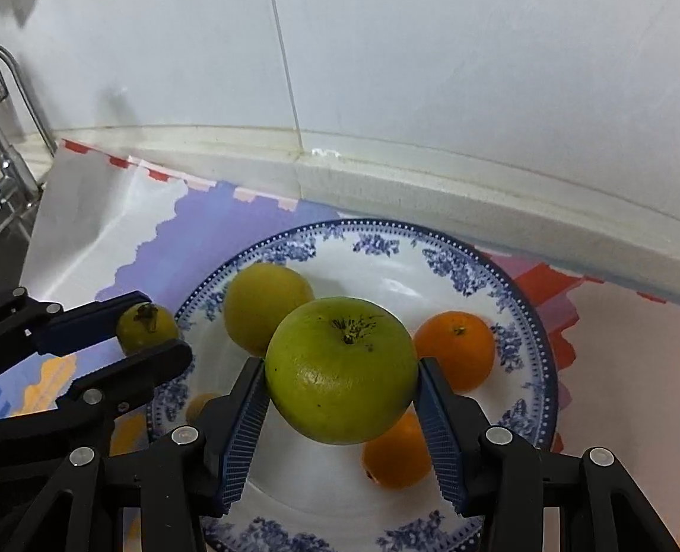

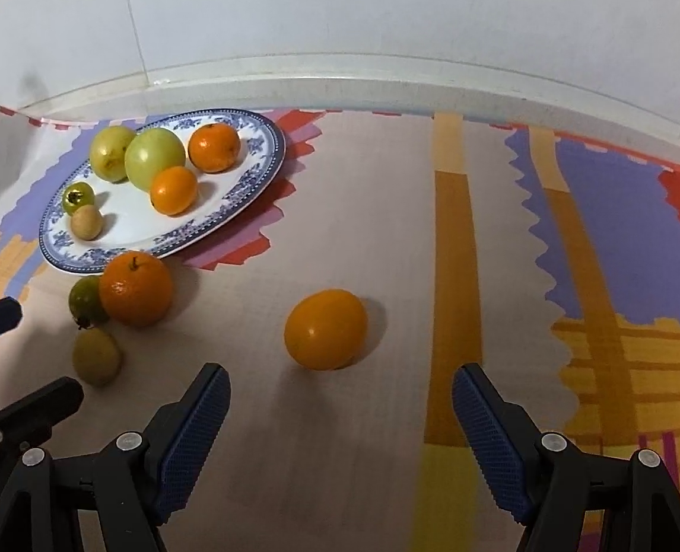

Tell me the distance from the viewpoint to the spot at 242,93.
31.5 centimeters.
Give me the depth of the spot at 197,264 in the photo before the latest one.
25.5 centimeters.
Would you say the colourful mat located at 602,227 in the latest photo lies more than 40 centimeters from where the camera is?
Nope.
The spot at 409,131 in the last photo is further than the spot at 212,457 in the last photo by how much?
15.2 centimeters.
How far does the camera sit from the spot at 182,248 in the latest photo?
21.4 centimeters.
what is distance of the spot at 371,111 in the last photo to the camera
30.6 centimeters.
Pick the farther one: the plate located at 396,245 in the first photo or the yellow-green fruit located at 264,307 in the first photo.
The plate.
